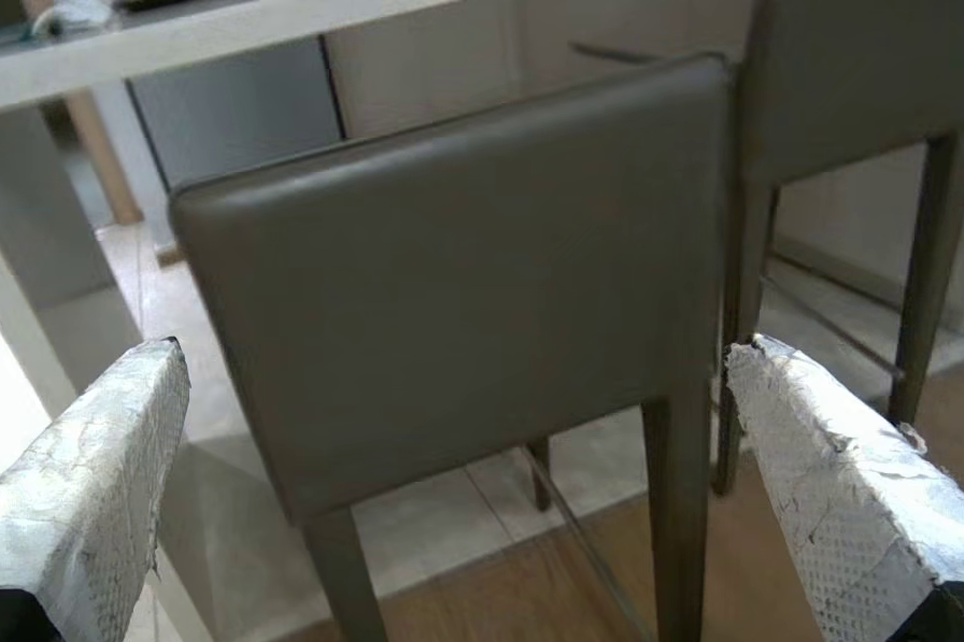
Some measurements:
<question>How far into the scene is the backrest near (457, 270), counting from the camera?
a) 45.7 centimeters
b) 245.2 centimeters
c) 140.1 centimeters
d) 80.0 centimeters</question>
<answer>a) 45.7 centimeters</answer>
